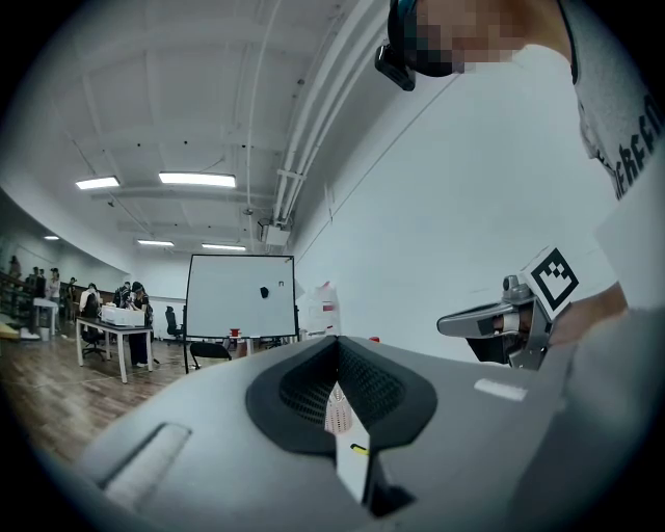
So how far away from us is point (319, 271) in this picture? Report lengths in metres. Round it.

Point (319, 271) sits 2.13 metres from the camera.

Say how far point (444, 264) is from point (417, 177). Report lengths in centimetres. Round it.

The direct distance between point (444, 264) and point (417, 177) works out to 53 centimetres.

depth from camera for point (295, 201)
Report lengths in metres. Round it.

Measured from the camera, point (295, 201) is 3.38 metres away.

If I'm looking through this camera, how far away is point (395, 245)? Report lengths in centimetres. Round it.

The distance between the lens and point (395, 245) is 95 centimetres.

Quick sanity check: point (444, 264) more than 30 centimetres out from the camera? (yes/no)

yes

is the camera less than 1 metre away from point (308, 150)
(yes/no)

no

